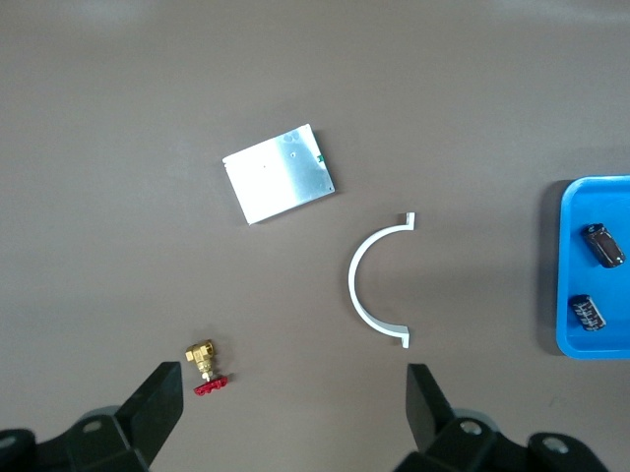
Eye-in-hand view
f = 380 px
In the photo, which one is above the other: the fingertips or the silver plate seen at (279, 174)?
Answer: The silver plate seen at (279, 174).
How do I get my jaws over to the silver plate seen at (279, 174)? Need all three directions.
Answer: Left 1.7 inches, up 4.7 inches, forward 14.7 inches.
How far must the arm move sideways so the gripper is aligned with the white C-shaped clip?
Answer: Right 4.7 inches.
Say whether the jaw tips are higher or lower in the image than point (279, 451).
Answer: Higher.
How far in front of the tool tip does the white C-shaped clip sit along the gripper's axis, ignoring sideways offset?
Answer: 15.4 inches.
